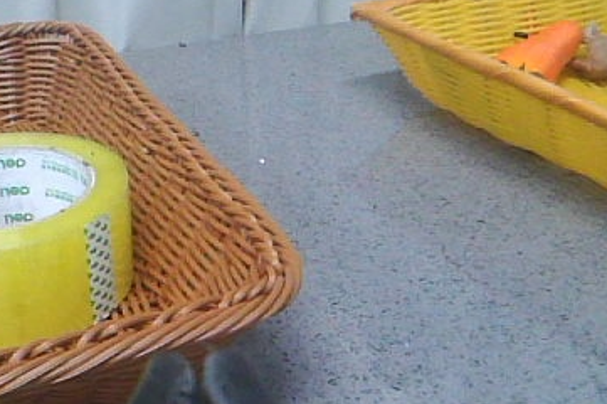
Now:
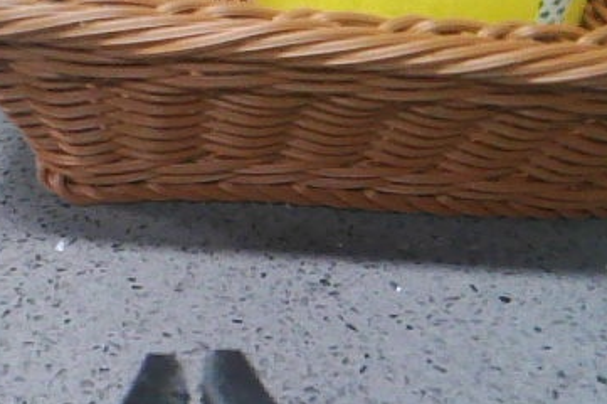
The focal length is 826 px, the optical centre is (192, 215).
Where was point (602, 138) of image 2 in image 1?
[129, 380]
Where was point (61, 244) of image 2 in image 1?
out of view
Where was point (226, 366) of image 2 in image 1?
on the gripper
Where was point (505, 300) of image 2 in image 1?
out of view
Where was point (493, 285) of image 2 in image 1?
out of view
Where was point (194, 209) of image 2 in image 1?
out of view
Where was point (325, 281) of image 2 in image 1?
out of view
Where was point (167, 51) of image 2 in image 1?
out of view
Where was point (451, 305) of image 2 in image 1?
out of view
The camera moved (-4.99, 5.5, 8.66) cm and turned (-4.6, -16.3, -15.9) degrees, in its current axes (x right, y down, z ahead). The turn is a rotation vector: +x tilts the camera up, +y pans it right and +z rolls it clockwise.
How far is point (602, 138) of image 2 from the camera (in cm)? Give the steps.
In image 1: (129, 380)
Lens distortion: small
With the camera's turn undone = (129, 380) rotated by (4.6, 16.3, 15.9) degrees = (329, 323)
Shift in x = 329 − 602 = -273 px
Pixels from centre = 329 − 192 = 137 px
Depth = (focal length × move right − pixels from centre × move ahead) / shift = (826 × (-4.99) − 137 × 8.66) / (-273) = (-4121.74 − 1186.42) / (-273) = -5308.16 / (-273) = 19.4 cm
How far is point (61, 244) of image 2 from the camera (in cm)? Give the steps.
In image 1: out of view, so can't triangulate
Depth ≈ 21.7 cm
